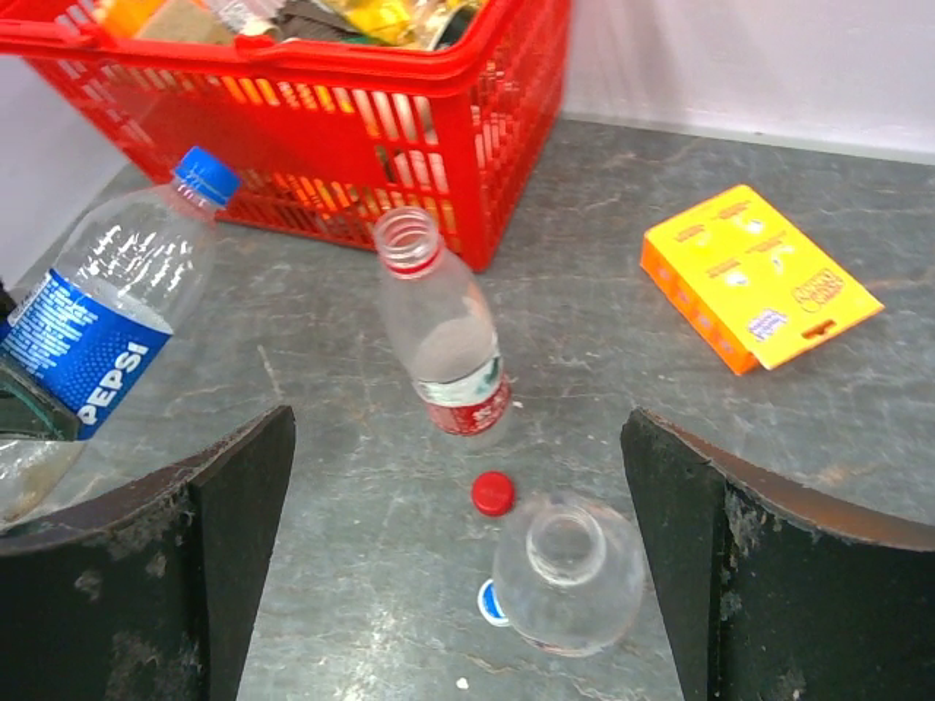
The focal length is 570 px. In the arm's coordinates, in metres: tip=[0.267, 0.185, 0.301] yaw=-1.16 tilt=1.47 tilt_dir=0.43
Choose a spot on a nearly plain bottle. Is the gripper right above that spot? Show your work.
Nearly plain bottle: at (436, 313)
Spot straight below the gripper: (510, 541)
Gap right in the picture ≈ -0.032 m
Gap up in the picture ≈ 0.115 m
Picture right, in the arm's axes = (cos(yaw), sin(yaw)) = (cos(-1.16), sin(-1.16)) = (0.399, -0.917)
Picture up, in the arm's axes = (-sin(yaw), cos(yaw)) = (0.917, 0.399)
Move = gap right × picture right + gap up × picture up = -0.032 × (0.399, -0.917) + 0.115 × (0.917, 0.399) = (0.093, 0.075) m
Goal = tip + move = (0.267, 0.185) + (0.093, 0.075) = (0.360, 0.260) m
Length of the move = √(0.093² + 0.075²) = 0.119 m
Lined up (within 0.02 m)? 0.119 ≥ 0.02, so no
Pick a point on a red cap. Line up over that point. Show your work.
Red cap: at (491, 492)
Spot straight below the gripper: (510, 541)
Gap right in the picture ≈ -0.028 m
Gap up in the picture ≈ 0.078 m
Picture right, in the arm's axes = (cos(yaw), sin(yaw)) = (cos(-1.16), sin(-1.16)) = (0.399, -0.917)
Picture up, in the arm's axes = (-sin(yaw), cos(yaw)) = (0.917, 0.399)
Move = gap right × picture right + gap up × picture up = -0.028 × (0.399, -0.917) + 0.078 × (0.917, 0.399) = (0.060, 0.057) m
Goal = tip + move = (0.267, 0.185) + (0.060, 0.057) = (0.327, 0.242) m
Length of the move = √(0.060² + 0.057²) = 0.083 m
Already lined up (within 0.02 m)? 0.083 ≥ 0.02, so no
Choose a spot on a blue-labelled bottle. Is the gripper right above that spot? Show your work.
Blue-labelled bottle: at (127, 276)
Spot straight below the gripper: (510, 541)
Gap right in the picture ≈ -0.183 m
Gap up in the picture ≈ 0.128 m
Picture right, in the arm's axes = (cos(yaw), sin(yaw)) = (cos(-1.16), sin(-1.16)) = (0.399, -0.917)
Picture up, in the arm's axes = (-sin(yaw), cos(yaw)) = (0.917, 0.399)
Move = gap right × picture right + gap up × picture up = -0.183 × (0.399, -0.917) + 0.128 × (0.917, 0.399) = (0.044, 0.219) m
Goal = tip + move = (0.267, 0.185) + (0.044, 0.219) = (0.311, 0.404) m
Length of the move = √(0.044² + 0.219²) = 0.223 m
Lined up (within 0.02 m)? 0.223 ≥ 0.02, so no
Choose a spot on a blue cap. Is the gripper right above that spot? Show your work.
Blue cap: at (199, 168)
Spot straight below the gripper: (510, 541)
Gap right in the picture ≈ -0.146 m
Gap up in the picture ≈ 0.179 m
Picture right, in the arm's axes = (cos(yaw), sin(yaw)) = (cos(-1.16), sin(-1.16)) = (0.399, -0.917)
Picture up, in the arm's axes = (-sin(yaw), cos(yaw)) = (0.917, 0.399)
Move = gap right × picture right + gap up × picture up = -0.146 × (0.399, -0.917) + 0.179 × (0.917, 0.399) = (0.106, 0.205) m
Goal = tip + move = (0.267, 0.185) + (0.106, 0.205) = (0.373, 0.390) m
Length of the move = √(0.106² + 0.205²) = 0.231 m
Lined up (within 0.02 m)? 0.231 ≥ 0.02, so no
